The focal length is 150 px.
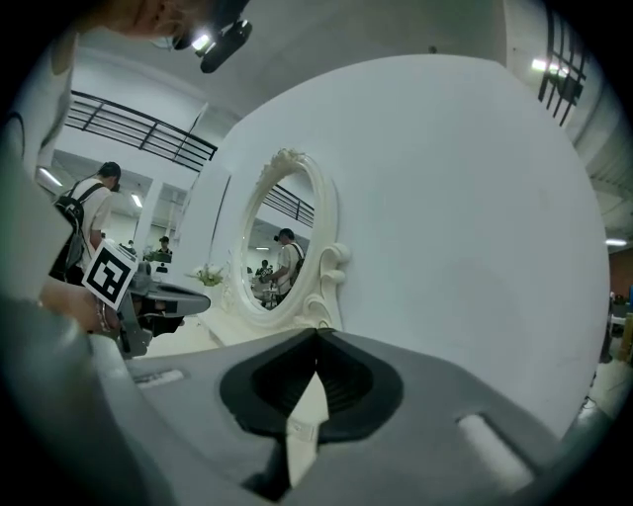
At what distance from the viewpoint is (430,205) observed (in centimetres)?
27.5

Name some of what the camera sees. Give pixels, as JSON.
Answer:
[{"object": "mirror", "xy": [287, 253]}]

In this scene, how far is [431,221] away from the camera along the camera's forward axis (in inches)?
10.65

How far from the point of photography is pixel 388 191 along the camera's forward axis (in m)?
0.34

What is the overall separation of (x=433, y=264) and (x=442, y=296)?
2.67 inches

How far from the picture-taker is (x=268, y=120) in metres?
1.02

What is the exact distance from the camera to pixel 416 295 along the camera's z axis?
266 millimetres

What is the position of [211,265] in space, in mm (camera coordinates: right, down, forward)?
(-607, 72, 749)

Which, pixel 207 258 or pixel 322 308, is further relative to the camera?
pixel 207 258

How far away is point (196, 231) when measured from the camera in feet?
3.23

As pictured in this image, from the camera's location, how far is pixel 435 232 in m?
0.26

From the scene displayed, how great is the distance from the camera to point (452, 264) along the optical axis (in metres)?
0.23

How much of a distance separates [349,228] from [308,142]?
1.586 ft

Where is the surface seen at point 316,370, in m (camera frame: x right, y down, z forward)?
(0.000, 0.090, 0.097)

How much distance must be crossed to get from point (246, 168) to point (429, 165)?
1123 millimetres

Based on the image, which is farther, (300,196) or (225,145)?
(225,145)

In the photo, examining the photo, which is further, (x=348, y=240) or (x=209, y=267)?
(x=209, y=267)

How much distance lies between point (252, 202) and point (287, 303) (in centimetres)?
54.7
